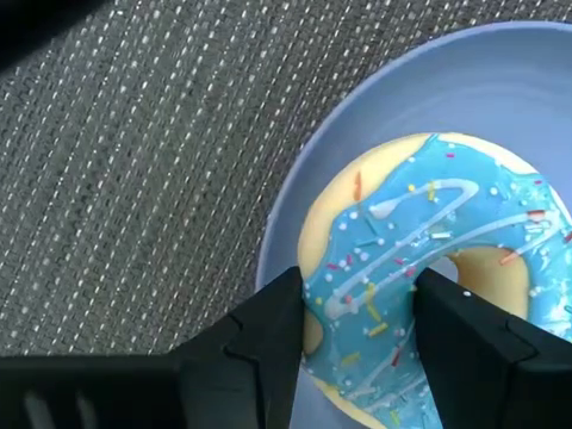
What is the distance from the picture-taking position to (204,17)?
0.151 m

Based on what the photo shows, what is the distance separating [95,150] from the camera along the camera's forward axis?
0.155m

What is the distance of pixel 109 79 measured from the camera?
0.153 meters

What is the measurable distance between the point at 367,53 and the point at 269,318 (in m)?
0.122

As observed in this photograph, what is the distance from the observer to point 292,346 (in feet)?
0.278

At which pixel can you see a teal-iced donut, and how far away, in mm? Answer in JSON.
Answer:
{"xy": [442, 227], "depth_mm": 86}

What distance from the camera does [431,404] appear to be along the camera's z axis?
0.304ft

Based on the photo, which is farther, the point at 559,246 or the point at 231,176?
the point at 231,176

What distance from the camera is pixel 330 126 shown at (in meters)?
0.151

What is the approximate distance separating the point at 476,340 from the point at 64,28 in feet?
0.556

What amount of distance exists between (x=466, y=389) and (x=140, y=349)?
13.4 centimetres

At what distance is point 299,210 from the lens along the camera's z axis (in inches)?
6.22

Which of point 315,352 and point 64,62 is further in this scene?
point 64,62

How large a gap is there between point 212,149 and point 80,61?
57mm

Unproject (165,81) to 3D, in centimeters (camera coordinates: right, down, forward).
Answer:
(-4.6, -5.1, 15.3)

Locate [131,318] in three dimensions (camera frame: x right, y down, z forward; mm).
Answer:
(-62, 42, 162)

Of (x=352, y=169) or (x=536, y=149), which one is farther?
(x=536, y=149)

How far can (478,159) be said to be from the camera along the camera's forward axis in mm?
86
